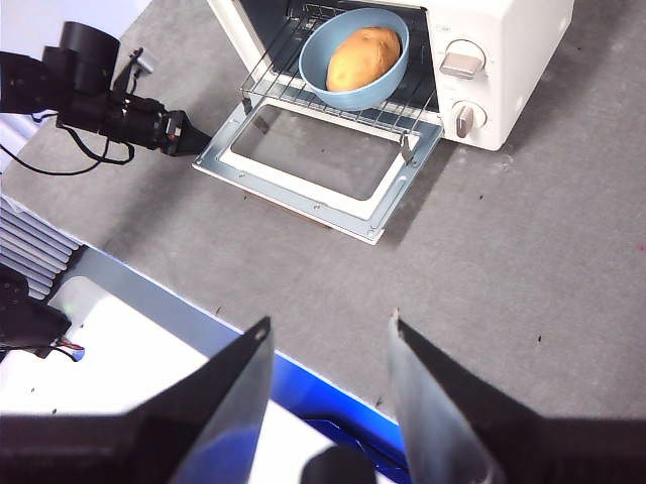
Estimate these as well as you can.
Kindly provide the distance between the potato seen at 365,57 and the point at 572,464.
46.1cm.
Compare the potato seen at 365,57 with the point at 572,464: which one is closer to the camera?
The point at 572,464.
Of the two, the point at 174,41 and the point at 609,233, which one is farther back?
The point at 174,41.
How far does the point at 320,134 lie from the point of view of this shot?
62.7cm.
